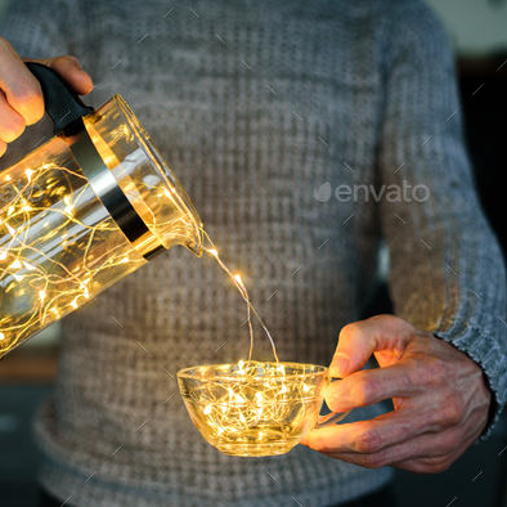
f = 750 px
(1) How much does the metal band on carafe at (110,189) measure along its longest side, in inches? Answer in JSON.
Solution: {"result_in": 3.7}
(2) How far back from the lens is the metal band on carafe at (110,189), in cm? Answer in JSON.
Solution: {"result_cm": 45.1}
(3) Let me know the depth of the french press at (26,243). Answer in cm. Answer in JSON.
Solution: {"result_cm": 47.3}
